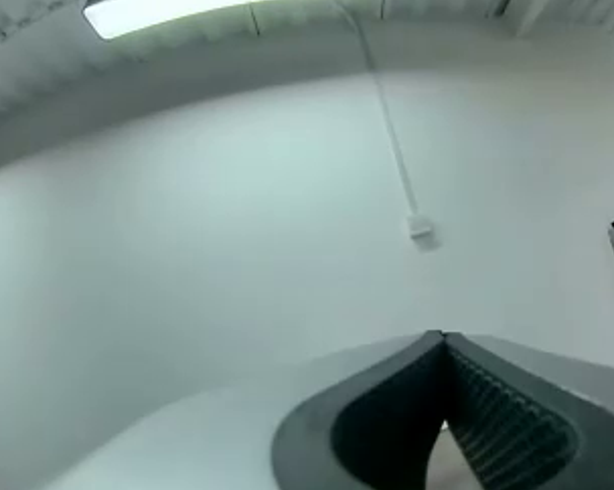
Find the distance between the surface at (x=406, y=270) and the camera. -> Roughly 1.18 meters from the viewpoint.
Depth to the surface at (x=523, y=86), please. -> Depth: 1.19 meters.
Does the surface at (x=234, y=373) or the surface at (x=505, y=312) sit farther from the camera? -> the surface at (x=234, y=373)
Can you tell how far the surface at (x=341, y=258) is from the camera? -> 1.24 meters from the camera.
More than 2 meters between the camera and the surface at (x=448, y=148)? Write 1 for yes and 0 for no. -> 0
For this image, determine the depth of the surface at (x=331, y=171). -> It's 1.30 meters away.
What's the 3D distance the surface at (x=505, y=312) to the surface at (x=523, y=86)? -> Somewhere around 1.22 meters.
